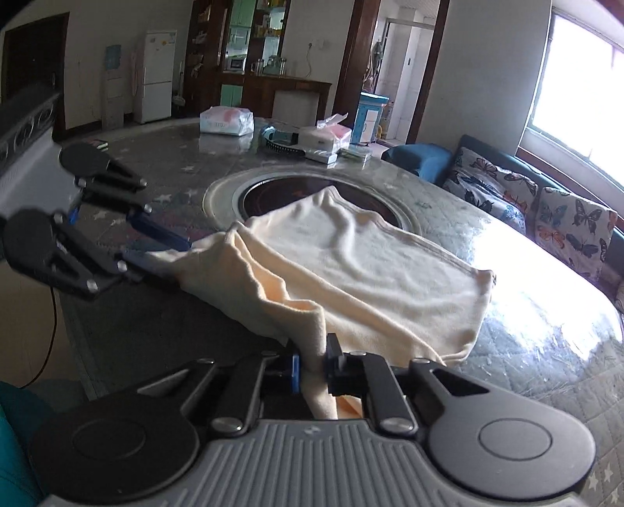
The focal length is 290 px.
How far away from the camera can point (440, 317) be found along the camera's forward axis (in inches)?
10.17

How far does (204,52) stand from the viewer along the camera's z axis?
130.57 inches

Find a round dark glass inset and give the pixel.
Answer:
[289,191]

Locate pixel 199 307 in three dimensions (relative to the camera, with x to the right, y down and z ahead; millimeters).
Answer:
(-95, 30, 229)

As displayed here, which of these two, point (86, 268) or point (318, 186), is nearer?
point (86, 268)

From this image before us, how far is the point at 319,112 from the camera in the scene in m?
2.48

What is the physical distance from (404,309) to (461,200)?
440mm

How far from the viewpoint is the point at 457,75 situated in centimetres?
158.5

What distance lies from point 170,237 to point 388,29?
4.61 metres

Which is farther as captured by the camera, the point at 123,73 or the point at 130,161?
the point at 123,73

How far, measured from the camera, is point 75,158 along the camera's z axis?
0.17 meters

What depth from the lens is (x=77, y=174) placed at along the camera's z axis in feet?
0.54

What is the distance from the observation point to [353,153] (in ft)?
2.06

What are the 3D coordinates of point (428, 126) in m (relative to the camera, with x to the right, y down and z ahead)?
(0.900, -1.125, 1.921)

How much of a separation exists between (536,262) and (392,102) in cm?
433.6

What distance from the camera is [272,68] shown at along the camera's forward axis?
2.38m

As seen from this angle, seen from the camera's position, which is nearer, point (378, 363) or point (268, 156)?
point (378, 363)

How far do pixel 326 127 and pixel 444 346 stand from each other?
54.1 centimetres
